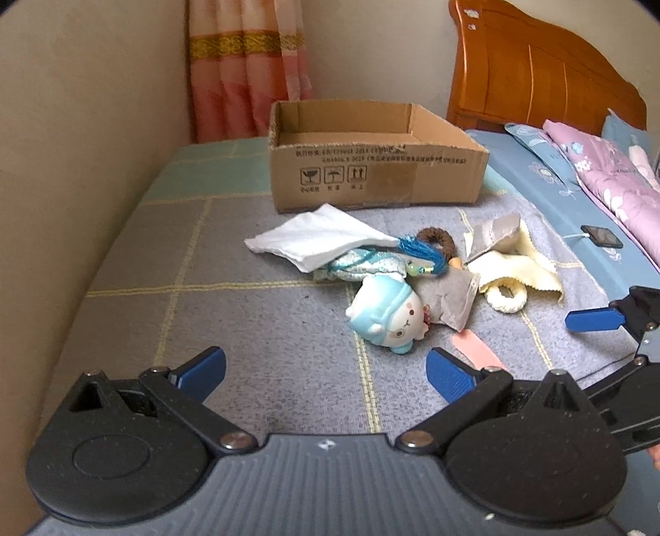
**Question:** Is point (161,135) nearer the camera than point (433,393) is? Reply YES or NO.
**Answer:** NO

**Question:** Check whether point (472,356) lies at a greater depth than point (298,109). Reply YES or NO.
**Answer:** NO

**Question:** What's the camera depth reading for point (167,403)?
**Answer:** about 2.8 inches

